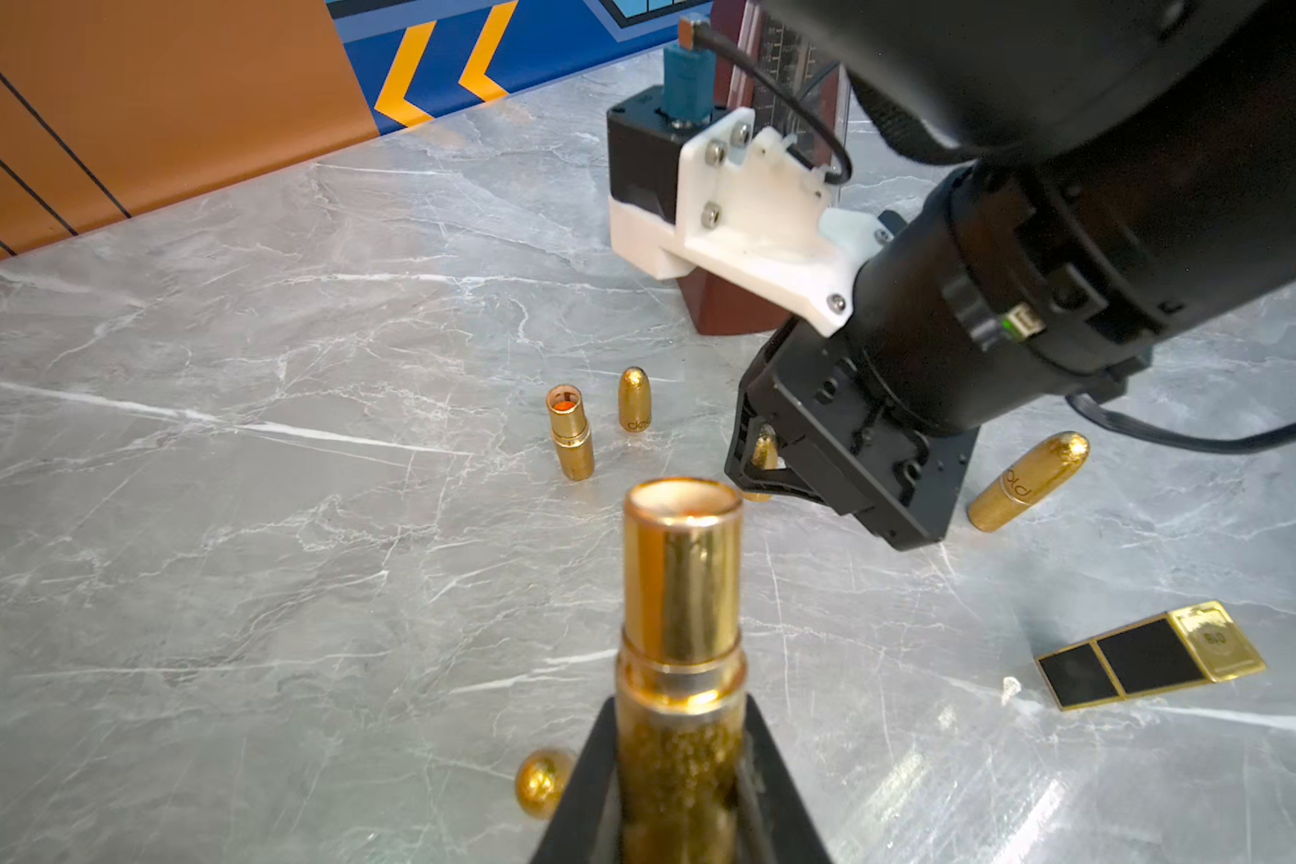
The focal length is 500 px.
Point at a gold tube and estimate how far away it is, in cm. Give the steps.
Position in the image: (663, 824)
Edges: (616, 684), (744, 684)
Size in pixels = 744 - 616 = 128 px
True size ~ 1.7 cm
Distance from the camera = focal length * true size / size in pixels = 500 * 1.7 / 128 = 6.6 cm
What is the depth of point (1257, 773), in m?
0.22
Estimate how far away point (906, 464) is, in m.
0.14
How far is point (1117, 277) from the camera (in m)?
0.09
